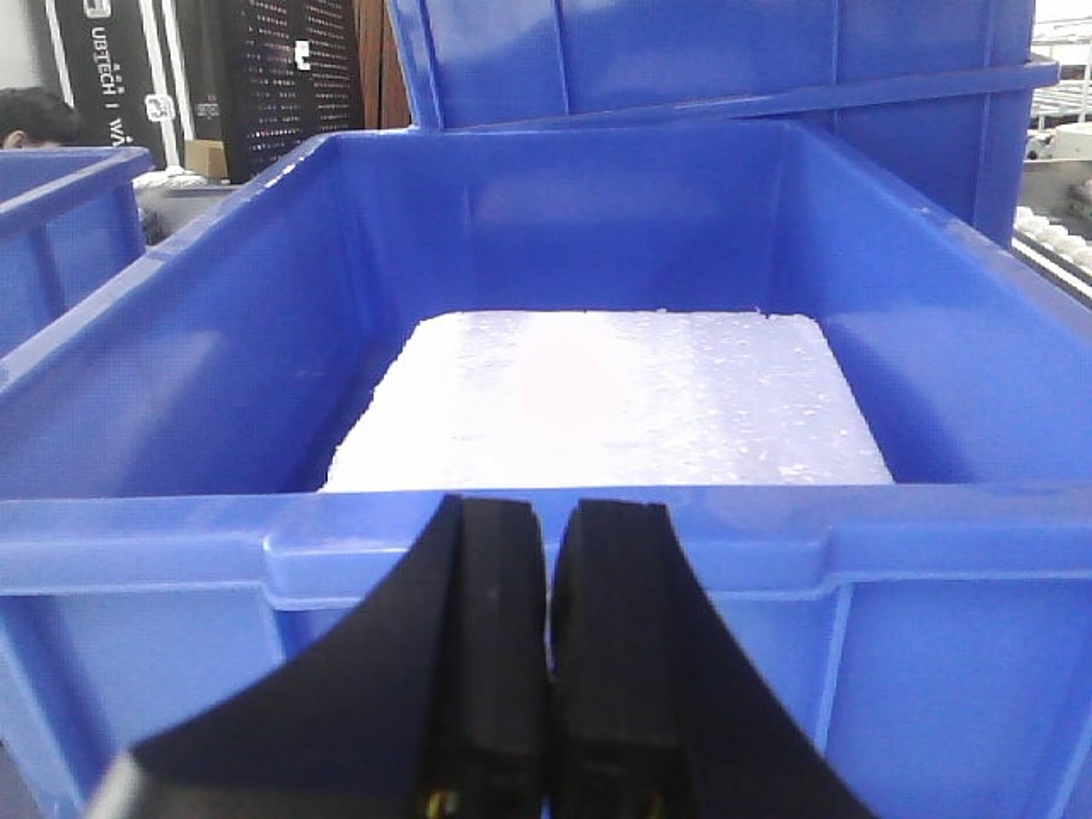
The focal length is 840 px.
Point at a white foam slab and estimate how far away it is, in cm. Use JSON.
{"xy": [613, 400], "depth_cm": 41.8}
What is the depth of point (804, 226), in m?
0.538
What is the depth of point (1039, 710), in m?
0.220
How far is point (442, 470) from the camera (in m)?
0.366
